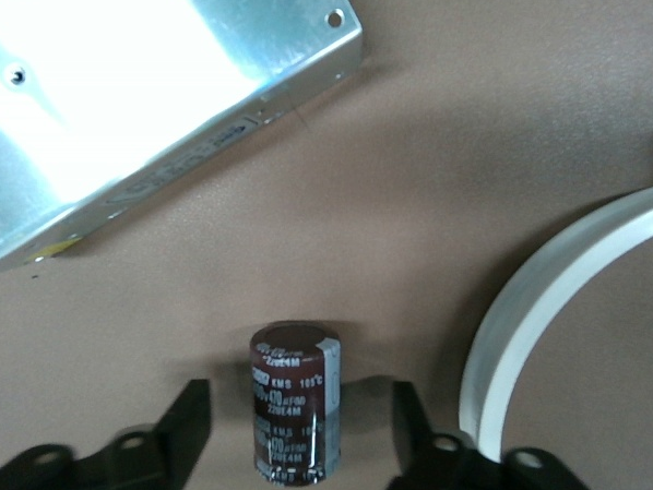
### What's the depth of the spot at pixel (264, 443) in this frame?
around 133 mm

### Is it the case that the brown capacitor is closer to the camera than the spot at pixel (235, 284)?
yes

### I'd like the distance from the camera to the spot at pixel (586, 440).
around 156 mm

